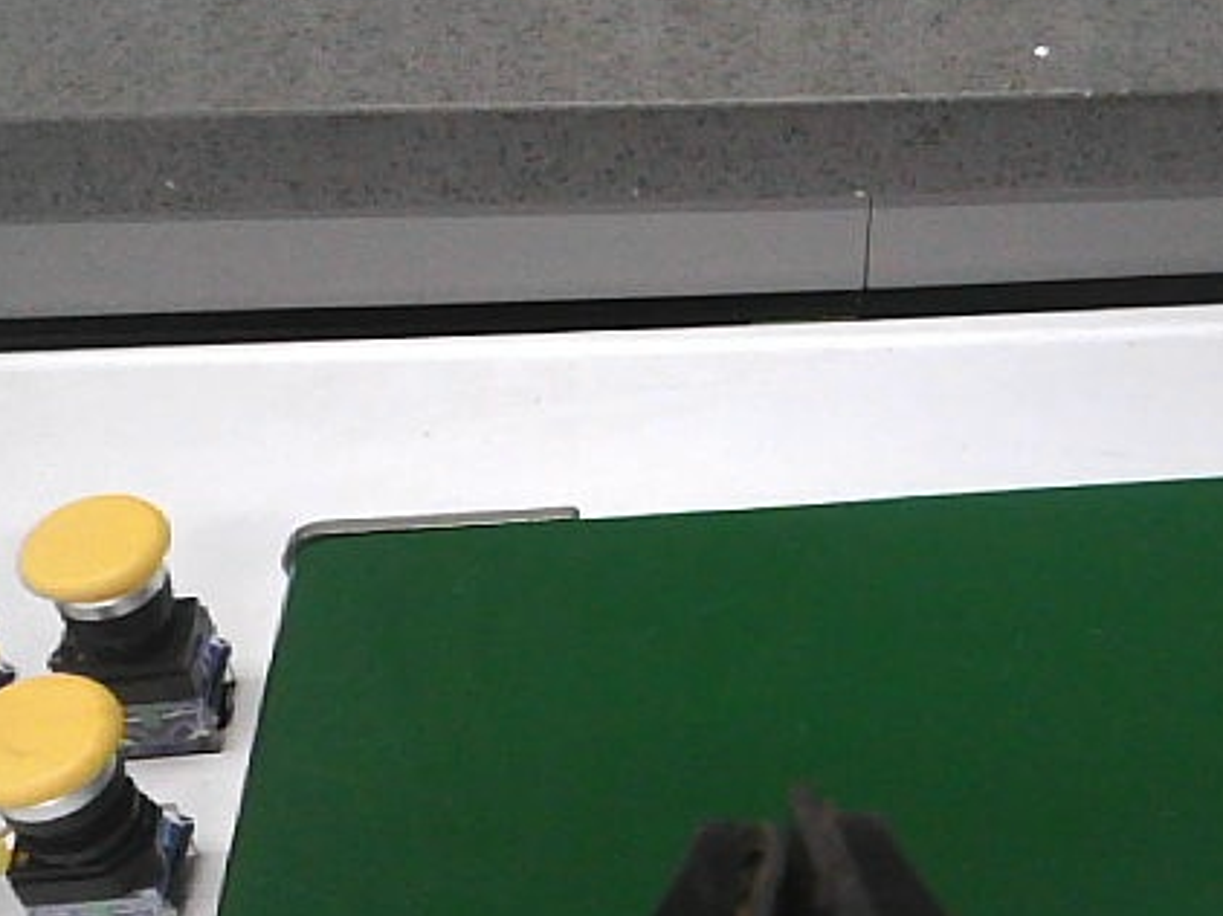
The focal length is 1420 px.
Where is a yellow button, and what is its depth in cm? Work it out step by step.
Location: (97, 549)
Edges: (21, 549), (166, 549)
Span in pixels = 166 - 21 = 145 px
Actual span ~ 3.7 cm
Distance = focal length * actual span / span in pixels = 1420 * 3.7 / 145 = 36.2 cm
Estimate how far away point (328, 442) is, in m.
0.523
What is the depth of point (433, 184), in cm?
52.6
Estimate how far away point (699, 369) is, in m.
0.556
